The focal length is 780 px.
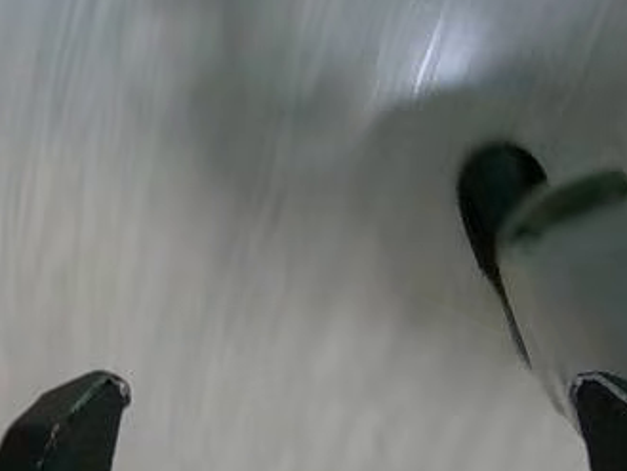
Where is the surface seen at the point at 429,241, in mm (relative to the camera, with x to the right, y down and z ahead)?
(88, 5, 596)

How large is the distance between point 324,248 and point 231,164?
96 millimetres

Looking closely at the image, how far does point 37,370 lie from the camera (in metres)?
0.640

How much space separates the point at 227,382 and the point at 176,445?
0.247ft

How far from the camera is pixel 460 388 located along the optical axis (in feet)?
2.037

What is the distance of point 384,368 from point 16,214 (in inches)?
12.40

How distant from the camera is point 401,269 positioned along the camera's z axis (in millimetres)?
603

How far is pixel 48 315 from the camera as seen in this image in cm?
62.9

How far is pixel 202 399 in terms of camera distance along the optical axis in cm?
64.2

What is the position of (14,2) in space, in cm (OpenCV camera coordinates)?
(-21.6, -16.7, 56.0)

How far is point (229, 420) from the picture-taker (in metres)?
0.643

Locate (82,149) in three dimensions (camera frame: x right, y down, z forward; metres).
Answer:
(-0.175, -0.064, 0.588)

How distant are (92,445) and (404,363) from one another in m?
0.534

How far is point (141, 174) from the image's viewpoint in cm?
59.1

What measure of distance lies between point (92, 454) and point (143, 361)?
21.92 inches

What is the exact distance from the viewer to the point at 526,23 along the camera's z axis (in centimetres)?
54.7

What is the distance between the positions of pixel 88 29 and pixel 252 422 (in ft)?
1.094

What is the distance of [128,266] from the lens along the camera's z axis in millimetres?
615
